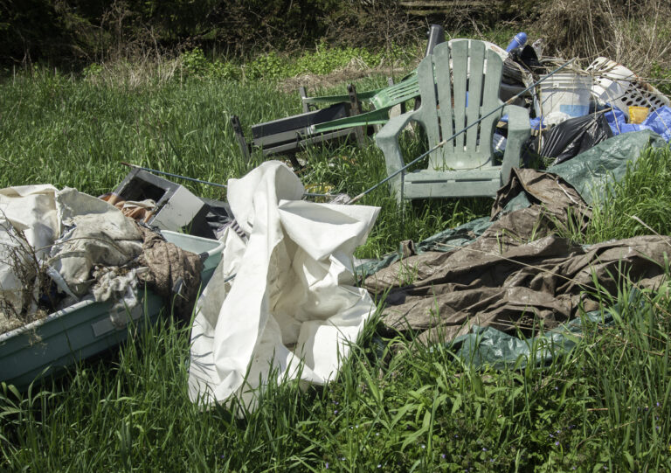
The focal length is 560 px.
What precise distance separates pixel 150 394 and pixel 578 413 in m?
1.55

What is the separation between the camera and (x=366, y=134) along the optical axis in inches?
181

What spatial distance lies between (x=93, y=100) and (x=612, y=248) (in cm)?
619

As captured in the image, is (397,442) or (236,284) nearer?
(397,442)

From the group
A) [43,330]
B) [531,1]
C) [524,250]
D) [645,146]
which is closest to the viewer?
[43,330]

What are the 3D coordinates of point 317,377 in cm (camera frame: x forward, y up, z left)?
(223, -56, 7)

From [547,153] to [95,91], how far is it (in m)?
5.72

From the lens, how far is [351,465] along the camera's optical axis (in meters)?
1.80

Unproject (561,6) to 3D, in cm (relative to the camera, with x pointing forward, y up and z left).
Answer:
(850, 347, -341)

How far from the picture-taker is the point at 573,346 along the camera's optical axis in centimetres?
223

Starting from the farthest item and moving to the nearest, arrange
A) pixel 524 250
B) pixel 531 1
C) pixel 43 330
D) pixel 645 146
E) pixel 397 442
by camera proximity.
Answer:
pixel 531 1
pixel 645 146
pixel 524 250
pixel 43 330
pixel 397 442

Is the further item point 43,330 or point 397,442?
point 43,330

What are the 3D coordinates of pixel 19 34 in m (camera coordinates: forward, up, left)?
(11.45, 4.11, 6.43)

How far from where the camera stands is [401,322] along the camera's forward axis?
2.58 metres

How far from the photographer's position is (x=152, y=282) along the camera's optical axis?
254 centimetres

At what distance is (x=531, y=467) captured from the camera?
188 centimetres

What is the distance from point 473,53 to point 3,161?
3888mm

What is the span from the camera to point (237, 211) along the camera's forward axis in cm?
274

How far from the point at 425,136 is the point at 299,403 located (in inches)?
123

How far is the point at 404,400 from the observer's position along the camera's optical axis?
2.10 m

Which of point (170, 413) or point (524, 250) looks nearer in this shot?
point (170, 413)

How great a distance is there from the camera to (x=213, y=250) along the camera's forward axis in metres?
2.90

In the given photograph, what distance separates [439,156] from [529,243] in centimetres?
172
